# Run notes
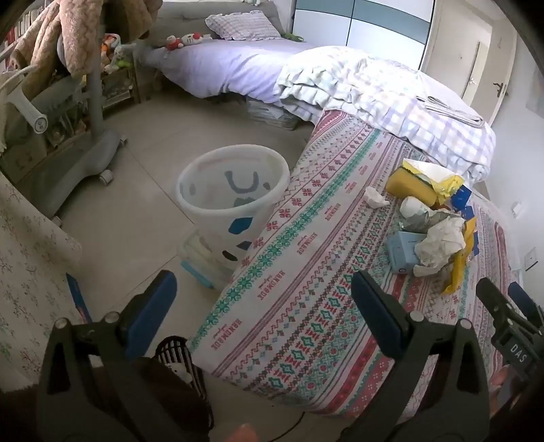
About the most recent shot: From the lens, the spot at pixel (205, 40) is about 106.4 centimeters away.
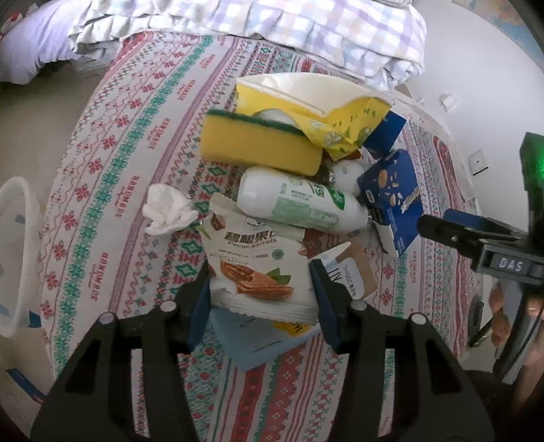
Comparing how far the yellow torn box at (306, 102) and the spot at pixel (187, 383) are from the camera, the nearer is the spot at pixel (187, 383).
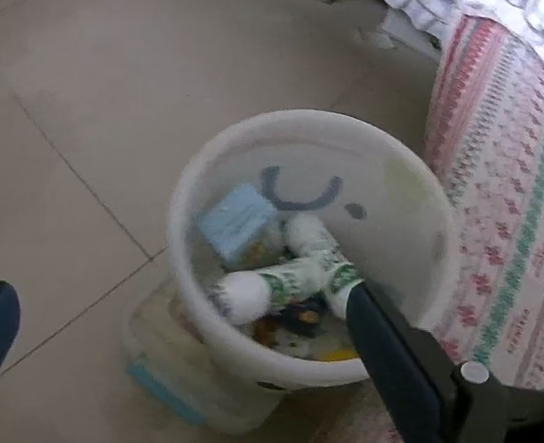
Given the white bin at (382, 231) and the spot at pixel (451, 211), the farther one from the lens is the white bin at (382, 231).
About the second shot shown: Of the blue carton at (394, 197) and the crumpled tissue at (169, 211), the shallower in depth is the crumpled tissue.
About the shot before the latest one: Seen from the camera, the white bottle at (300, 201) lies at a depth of 15.4 centimeters.
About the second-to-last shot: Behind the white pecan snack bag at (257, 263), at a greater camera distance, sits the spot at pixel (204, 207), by 5.2 centimeters.
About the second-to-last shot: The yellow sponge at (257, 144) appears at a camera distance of 13.4 centimeters.
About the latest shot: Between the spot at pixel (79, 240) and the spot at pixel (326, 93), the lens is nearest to the spot at pixel (79, 240).
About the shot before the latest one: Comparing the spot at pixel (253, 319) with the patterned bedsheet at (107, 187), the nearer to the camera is the spot at pixel (253, 319).
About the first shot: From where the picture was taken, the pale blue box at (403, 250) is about 21.7 centimeters away.
